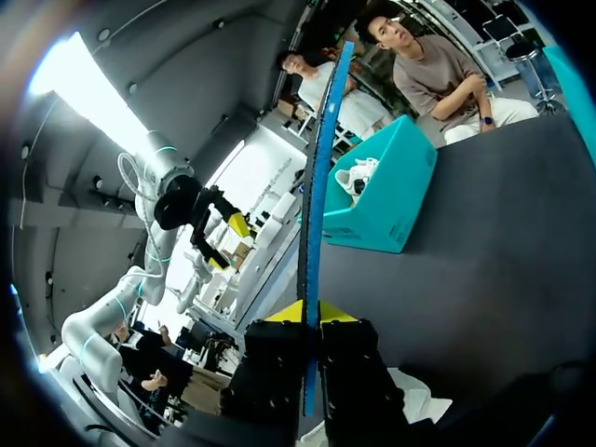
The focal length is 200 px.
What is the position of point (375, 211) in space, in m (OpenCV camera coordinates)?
(0.110, -0.030, 0.331)

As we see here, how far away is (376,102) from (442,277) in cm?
148.9

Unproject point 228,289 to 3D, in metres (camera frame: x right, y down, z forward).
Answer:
(-1.902, 1.355, 3.990)

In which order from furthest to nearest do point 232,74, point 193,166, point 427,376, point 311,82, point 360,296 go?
point 193,166 → point 232,74 → point 311,82 → point 360,296 → point 427,376

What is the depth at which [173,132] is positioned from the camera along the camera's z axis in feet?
9.047

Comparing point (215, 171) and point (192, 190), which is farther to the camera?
point (215, 171)

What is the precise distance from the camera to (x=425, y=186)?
15.03 inches

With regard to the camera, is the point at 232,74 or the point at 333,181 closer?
the point at 333,181

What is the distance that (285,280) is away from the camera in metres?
0.839

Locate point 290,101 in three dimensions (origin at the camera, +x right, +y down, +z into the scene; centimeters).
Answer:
(-54.3, -306.4, 393.7)

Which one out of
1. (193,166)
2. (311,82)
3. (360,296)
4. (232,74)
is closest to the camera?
(360,296)

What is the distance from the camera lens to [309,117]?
389.5 centimetres

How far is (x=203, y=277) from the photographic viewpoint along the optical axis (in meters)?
1.475

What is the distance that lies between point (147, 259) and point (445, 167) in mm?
878

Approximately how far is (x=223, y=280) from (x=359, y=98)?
4.474 m

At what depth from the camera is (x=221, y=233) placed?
88.77 inches

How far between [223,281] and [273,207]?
7.033 ft

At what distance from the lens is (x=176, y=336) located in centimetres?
367.9

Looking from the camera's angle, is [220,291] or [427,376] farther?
[220,291]

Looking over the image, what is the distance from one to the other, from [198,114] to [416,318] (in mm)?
4599

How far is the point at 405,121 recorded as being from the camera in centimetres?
37.0

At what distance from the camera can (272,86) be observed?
145.51 inches

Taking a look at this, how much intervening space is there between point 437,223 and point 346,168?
48.1 cm
